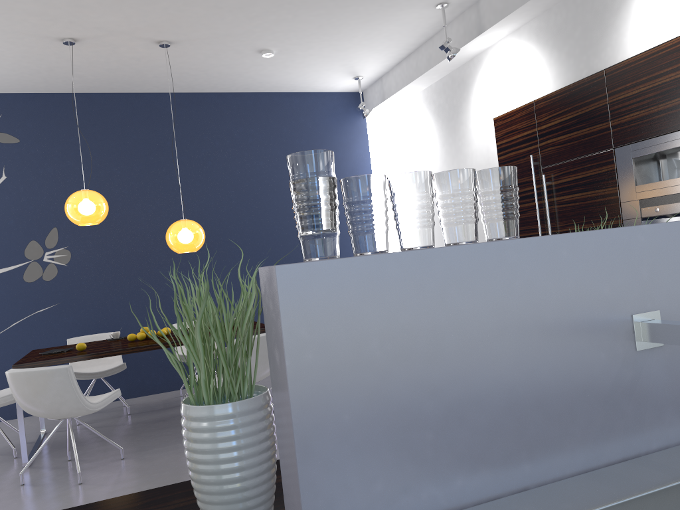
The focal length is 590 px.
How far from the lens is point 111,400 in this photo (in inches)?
171

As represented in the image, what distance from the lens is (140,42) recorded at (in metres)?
5.44

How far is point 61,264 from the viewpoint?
21.3 feet

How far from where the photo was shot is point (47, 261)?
6447mm

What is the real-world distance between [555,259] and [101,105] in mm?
6744

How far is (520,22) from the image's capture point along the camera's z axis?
17.0 ft

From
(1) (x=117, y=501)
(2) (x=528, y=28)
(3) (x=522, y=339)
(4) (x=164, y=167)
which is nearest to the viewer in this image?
(3) (x=522, y=339)

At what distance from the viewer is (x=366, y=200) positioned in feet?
2.85

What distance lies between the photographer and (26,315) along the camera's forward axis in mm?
6348

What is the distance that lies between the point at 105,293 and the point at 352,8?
4051 mm

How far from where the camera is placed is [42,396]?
12.9 ft

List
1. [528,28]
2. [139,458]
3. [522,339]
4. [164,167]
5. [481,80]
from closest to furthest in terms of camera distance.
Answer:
[522,339] → [139,458] → [528,28] → [481,80] → [164,167]

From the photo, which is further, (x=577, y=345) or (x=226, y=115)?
(x=226, y=115)

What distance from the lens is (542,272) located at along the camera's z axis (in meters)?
0.95

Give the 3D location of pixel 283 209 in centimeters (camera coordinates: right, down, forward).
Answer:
(-71, -57, 741)

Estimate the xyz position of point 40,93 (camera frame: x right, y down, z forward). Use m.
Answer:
(-3.30, -1.79, 6.50)

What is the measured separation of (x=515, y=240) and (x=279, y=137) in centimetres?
675

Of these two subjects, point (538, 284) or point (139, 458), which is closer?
point (538, 284)

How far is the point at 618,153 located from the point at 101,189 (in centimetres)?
529

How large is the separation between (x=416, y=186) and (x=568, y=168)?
14.3 ft

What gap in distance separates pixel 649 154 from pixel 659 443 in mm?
3866

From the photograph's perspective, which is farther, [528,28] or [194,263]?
[194,263]

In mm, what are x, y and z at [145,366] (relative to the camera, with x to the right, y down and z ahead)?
(-2227, 1283, 6750)
